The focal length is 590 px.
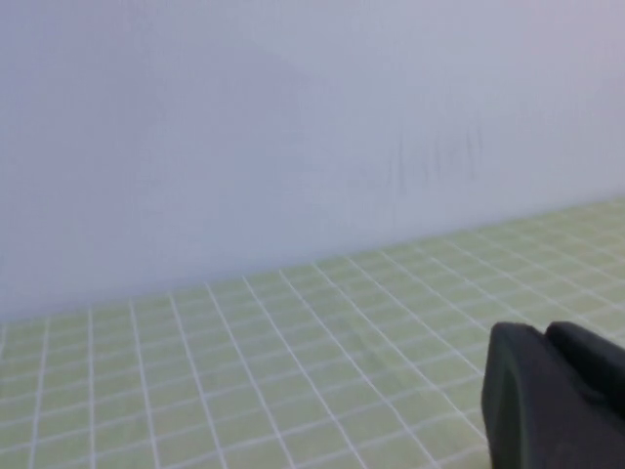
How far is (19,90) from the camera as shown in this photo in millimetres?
602

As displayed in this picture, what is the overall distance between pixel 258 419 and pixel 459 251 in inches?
15.17

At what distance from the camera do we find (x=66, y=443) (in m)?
0.483

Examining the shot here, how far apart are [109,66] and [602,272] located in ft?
1.900

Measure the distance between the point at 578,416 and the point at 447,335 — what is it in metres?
0.511

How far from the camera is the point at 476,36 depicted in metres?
0.731

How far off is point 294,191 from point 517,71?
328 mm

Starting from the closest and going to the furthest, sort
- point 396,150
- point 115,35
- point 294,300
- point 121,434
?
point 121,434
point 115,35
point 294,300
point 396,150

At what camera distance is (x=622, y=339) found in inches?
21.32

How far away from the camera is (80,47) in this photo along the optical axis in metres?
0.603

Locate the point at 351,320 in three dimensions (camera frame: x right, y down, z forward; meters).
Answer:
(0.045, 0.083, 0.620)

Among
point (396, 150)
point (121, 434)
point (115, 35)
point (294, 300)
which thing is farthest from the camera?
point (396, 150)

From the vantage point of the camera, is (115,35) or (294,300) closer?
(115,35)

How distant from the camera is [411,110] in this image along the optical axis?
2.432 feet

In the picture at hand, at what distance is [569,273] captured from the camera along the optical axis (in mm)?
673

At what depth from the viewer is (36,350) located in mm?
630

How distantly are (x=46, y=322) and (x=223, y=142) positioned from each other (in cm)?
29.2

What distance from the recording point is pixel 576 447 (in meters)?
0.070

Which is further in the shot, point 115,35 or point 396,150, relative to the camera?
point 396,150

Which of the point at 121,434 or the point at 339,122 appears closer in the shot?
the point at 121,434

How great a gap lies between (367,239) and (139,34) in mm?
376

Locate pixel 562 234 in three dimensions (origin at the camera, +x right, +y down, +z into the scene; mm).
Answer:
(332, -11, 779)

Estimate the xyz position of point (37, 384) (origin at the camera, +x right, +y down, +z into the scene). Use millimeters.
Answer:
(-258, 136, 567)
